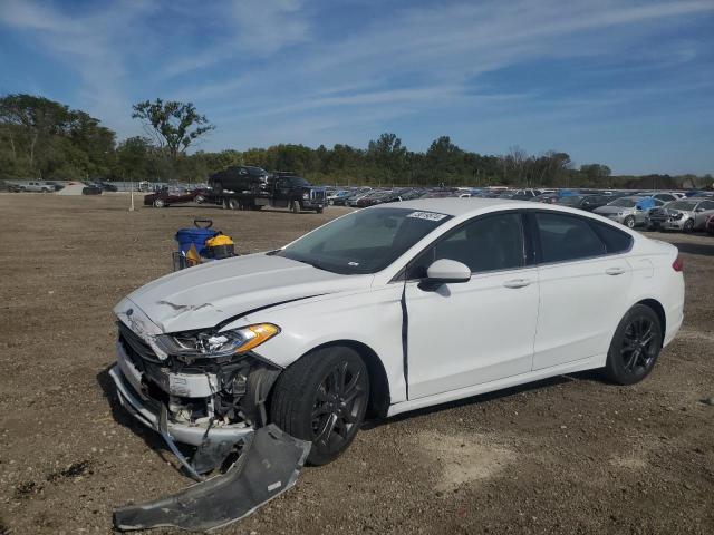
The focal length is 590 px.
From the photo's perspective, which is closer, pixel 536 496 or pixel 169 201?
pixel 536 496

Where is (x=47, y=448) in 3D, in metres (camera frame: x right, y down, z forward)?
(-1.90, 1.11, 3.65)

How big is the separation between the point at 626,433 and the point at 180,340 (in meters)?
3.10

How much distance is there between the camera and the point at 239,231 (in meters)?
20.2

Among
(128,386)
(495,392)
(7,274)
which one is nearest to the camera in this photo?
(128,386)

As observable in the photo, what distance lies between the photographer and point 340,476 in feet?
11.2

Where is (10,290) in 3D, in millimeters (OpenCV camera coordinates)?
(-4986, 329, 8555)

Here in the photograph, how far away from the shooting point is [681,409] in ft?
15.2

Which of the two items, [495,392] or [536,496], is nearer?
[536,496]

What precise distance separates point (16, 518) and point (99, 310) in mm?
4657

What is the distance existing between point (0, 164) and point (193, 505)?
85.0m

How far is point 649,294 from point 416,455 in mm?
2621

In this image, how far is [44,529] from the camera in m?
2.84

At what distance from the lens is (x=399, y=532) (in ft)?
9.59

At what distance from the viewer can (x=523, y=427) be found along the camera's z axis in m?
4.20

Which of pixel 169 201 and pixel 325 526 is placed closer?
pixel 325 526

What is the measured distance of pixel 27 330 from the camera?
631cm

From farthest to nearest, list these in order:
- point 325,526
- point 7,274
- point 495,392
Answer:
point 7,274 > point 495,392 > point 325,526

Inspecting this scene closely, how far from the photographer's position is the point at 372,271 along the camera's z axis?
149 inches

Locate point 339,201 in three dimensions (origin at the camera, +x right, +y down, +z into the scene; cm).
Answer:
(-151, -580, 5194)

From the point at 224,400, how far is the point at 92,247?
12153 mm

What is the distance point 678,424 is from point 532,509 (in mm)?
1866

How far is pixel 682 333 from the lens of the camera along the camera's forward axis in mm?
6820
